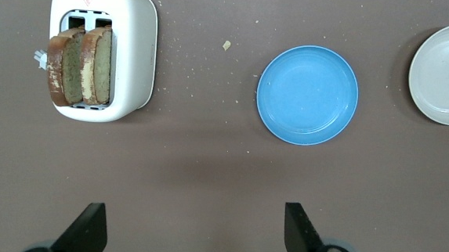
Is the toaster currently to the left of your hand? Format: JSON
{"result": true}
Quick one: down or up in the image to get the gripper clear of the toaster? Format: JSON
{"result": "down"}
